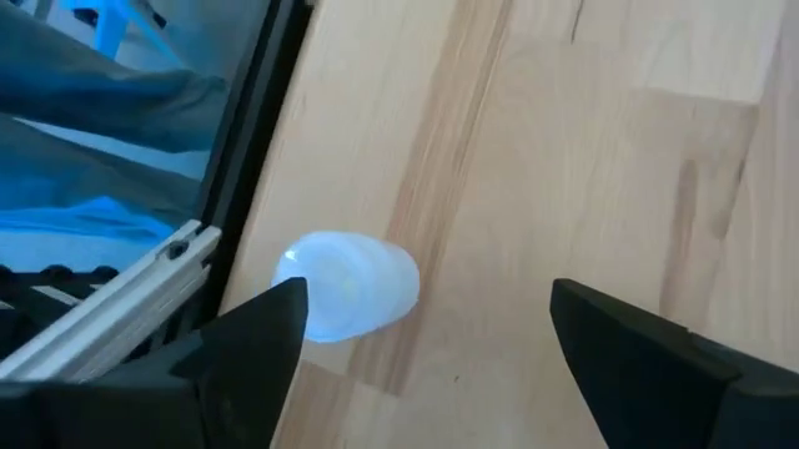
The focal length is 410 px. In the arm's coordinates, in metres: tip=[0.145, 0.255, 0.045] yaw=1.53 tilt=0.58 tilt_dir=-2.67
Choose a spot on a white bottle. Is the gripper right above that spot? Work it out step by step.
White bottle: pixel (358, 272)
Where the gripper would land: (467, 289)
Gap right in the picture ≈ -0.024 m
Gap up in the picture ≈ 0.006 m
Picture right, in the arm's axes = (cos(yaw), sin(yaw)) = (cos(1.53), sin(1.53)) = (0.041, 0.999)
Picture up, in the arm's axes = (-sin(yaw), cos(yaw)) = (-0.999, 0.041)
Move = gap right * picture right + gap up * picture up = -0.024 * (0.041, 0.999) + 0.006 * (-0.999, 0.041) = (-0.007, -0.024) m
Target = tip + move = (0.145, 0.255) + (-0.007, -0.024) = (0.138, 0.231) m
Distance to move = sqrt((-0.007)^2 + (-0.024)^2) = 0.025 m
Lined up (within 0.02 m)? 0.025 >= 0.02, so no
